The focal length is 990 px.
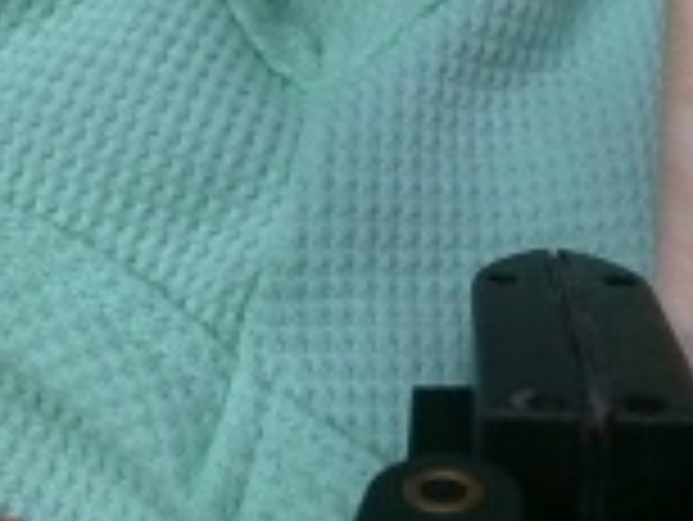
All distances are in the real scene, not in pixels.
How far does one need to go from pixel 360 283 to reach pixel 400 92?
0.038 metres

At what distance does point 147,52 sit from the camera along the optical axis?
0.131 meters

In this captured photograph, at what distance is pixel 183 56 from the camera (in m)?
0.131

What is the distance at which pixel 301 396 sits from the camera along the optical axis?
0.311ft

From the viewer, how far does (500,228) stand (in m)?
0.106

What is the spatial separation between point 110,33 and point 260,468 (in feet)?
0.221

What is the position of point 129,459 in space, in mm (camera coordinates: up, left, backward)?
(-19, 20, -94)

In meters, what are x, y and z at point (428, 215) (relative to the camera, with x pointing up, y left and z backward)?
(0.005, -0.009, -0.108)

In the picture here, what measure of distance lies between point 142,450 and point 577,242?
0.057 meters

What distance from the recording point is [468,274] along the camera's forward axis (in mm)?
101

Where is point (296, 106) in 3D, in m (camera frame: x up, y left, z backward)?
(0.020, 0.006, -0.132)

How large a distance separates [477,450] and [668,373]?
1.6cm

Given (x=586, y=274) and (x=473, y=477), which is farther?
(x=586, y=274)

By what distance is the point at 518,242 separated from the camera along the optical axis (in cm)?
10.4

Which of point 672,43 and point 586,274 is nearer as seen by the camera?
point 586,274

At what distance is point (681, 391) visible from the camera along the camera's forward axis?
71mm

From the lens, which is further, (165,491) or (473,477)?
(165,491)

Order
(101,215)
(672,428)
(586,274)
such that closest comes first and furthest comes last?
(672,428), (586,274), (101,215)

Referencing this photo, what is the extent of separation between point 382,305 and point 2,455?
0.049 metres

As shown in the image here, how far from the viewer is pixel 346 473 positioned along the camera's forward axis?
0.091 meters

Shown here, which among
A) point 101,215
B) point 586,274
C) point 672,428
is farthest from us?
point 101,215

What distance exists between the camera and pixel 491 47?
130 mm
